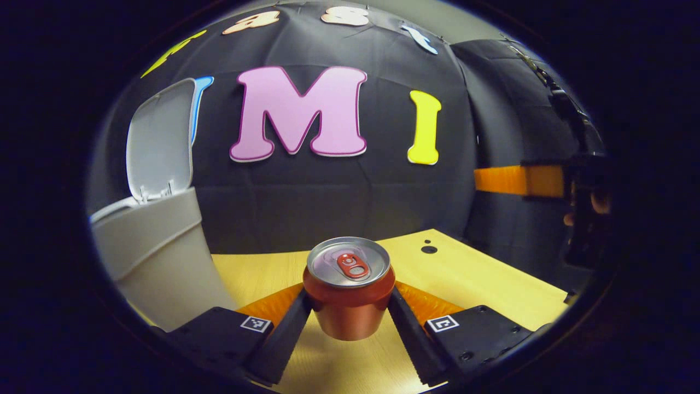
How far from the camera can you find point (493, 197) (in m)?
0.57

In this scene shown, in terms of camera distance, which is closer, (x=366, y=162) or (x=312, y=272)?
(x=312, y=272)

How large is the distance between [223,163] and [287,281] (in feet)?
1.25

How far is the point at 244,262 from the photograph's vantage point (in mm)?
436

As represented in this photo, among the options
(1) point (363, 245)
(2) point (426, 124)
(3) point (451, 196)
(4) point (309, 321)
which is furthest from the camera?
(3) point (451, 196)

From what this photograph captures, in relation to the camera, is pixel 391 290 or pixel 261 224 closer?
pixel 391 290

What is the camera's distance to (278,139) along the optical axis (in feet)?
1.24

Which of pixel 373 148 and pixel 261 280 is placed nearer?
pixel 261 280

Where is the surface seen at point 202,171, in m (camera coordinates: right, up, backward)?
(-0.395, 0.096, -0.335)

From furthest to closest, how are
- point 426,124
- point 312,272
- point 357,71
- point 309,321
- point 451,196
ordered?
1. point 451,196
2. point 426,124
3. point 357,71
4. point 309,321
5. point 312,272

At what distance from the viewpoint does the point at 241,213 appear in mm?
422

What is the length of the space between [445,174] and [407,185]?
183 mm

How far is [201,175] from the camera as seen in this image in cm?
33.8

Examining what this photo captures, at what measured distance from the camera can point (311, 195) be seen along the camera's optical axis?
1.535 feet

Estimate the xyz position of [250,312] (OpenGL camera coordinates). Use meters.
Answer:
(-0.063, -0.078, -0.075)

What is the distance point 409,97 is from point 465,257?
23.69 inches

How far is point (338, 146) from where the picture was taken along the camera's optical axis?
430 mm

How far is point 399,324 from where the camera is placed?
0.08 metres

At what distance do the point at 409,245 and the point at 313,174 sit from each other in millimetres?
412

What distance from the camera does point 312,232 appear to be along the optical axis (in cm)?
51.9

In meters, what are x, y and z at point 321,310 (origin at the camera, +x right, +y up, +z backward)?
(-0.020, -0.084, -0.099)

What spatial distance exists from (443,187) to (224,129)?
0.75 m

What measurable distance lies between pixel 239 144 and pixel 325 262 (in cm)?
40.9
